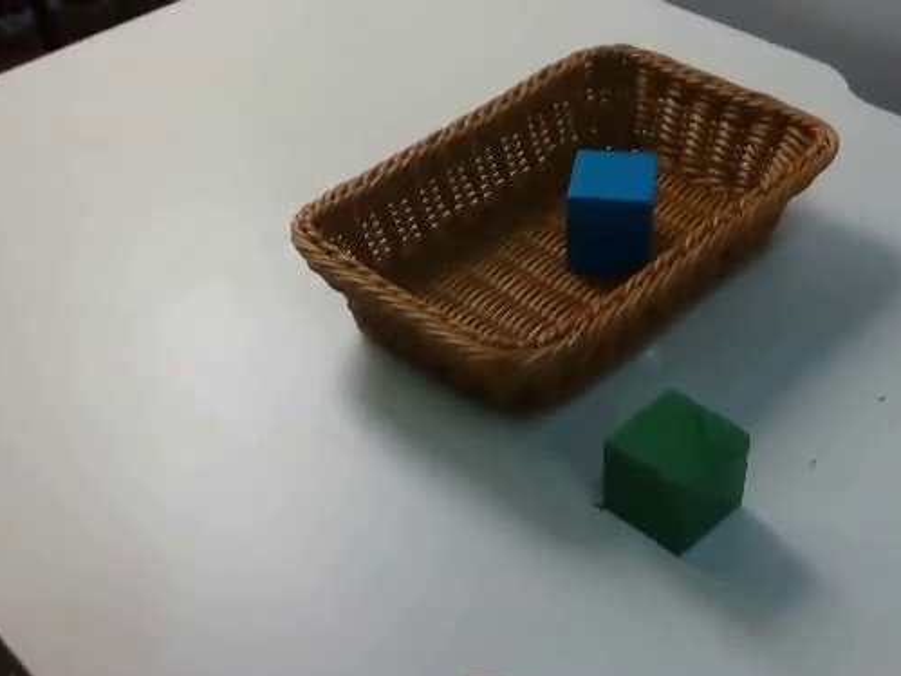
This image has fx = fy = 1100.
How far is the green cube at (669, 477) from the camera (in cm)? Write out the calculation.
Physical size ~ 6.7 cm
Edges: (636, 529), (712, 412)
Size in the image = sqrt((712 - 636)**2 + (529 - 412)**2) = 140 px
Distance = focal length * physical size / size in the image = 1100 * 6.7 / 140 = 52.6 cm
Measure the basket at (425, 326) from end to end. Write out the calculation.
Physical size ~ 29.5 cm
Edges: (373, 338), (774, 97)
Size in the image = sqrt((774 - 373)**2 + (338 - 97)**2) = 468 px
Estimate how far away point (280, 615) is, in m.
0.514
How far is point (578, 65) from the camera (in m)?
0.734
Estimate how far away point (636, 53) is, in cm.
74.3
